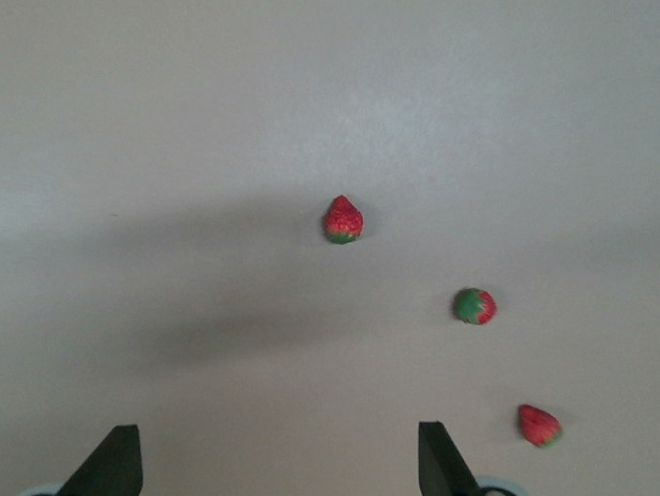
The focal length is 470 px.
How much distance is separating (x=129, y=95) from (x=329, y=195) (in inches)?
7.27

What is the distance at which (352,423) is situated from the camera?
0.437 m

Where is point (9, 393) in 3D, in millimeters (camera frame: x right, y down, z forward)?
(-297, 134, 416)

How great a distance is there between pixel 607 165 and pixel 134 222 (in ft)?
1.332

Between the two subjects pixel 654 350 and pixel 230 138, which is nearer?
pixel 230 138

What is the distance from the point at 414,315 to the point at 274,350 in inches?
5.11

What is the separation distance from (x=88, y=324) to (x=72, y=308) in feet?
0.065

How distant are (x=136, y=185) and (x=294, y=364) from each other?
0.685ft

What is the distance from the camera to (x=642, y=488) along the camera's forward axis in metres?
0.456

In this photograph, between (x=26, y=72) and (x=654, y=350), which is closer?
(x=26, y=72)

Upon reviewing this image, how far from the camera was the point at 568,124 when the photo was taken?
0.401 meters

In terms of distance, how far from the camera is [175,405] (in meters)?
0.426

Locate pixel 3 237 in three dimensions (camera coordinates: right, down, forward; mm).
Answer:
(-286, -9, 397)

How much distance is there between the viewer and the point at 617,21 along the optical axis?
1.280 feet

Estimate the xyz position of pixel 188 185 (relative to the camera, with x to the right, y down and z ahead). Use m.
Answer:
(-0.121, -0.053, 0.397)

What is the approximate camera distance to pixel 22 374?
1.361 ft

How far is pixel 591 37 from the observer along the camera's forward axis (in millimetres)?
391

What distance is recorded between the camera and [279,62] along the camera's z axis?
1.262ft

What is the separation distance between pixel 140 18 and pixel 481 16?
27.5cm

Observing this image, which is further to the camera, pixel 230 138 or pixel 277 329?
pixel 277 329

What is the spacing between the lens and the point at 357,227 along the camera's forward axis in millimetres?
386
